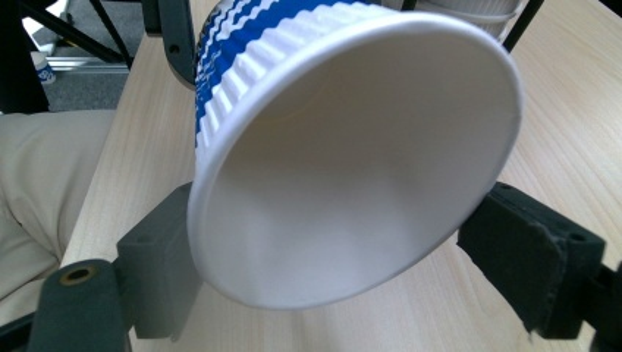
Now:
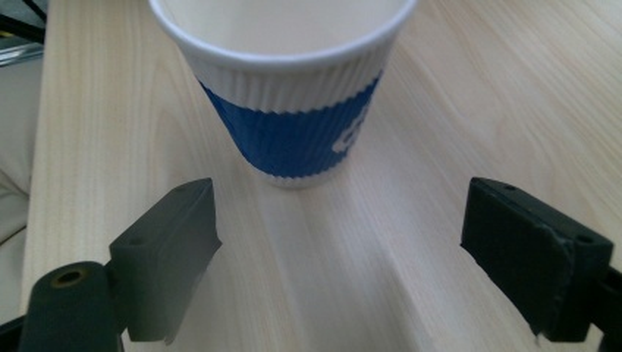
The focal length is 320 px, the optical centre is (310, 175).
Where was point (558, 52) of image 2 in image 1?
hidden
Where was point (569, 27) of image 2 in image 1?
[603, 231]
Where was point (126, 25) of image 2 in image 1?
[185, 128]
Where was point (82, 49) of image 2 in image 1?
[140, 144]
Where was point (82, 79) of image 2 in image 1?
[131, 178]
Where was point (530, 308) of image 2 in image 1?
on the gripper
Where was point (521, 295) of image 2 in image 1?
on the gripper
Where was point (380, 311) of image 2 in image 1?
out of view
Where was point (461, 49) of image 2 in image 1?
hidden
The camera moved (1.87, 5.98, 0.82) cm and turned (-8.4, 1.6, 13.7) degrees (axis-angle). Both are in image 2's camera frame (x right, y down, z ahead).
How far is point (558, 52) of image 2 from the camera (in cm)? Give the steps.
In image 1: hidden, so can't triangulate
Estimated depth ≈ 20.5 cm
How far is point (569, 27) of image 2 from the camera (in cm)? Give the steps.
In image 1: (603, 231)
Lens distortion: small
Without the rotation = (603, 231) rotated by (8.4, -1.6, -13.7) degrees = (587, 115)
Shift in y = 115 − 27 = 88 px
Pixels from centre = 115 − 175 = -60 px
Depth = (focal length × move down − pixels from centre × move ahead) ÷ shift = (320 × 5.98 − (-60) × 0.82) ÷ 88 = (1913.6 − (-49.2)) ÷ 88 = 1962.8 ÷ 88 = 22.3 cm
